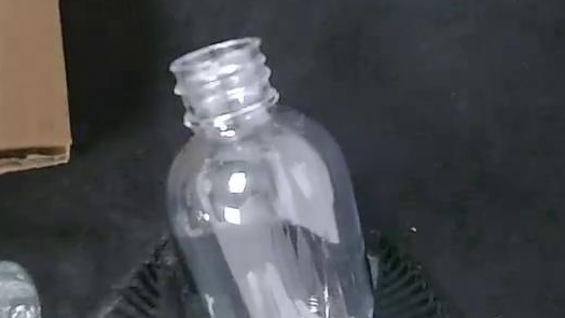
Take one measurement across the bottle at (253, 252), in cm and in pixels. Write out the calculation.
Physical size ≈ 4.9 cm
Edges: (189, 266), (360, 231)
Size in the image = √((360 - 189)² + (266 - 231)²) = 175 px
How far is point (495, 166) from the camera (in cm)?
15.5
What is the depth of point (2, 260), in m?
0.15
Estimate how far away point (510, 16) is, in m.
0.15
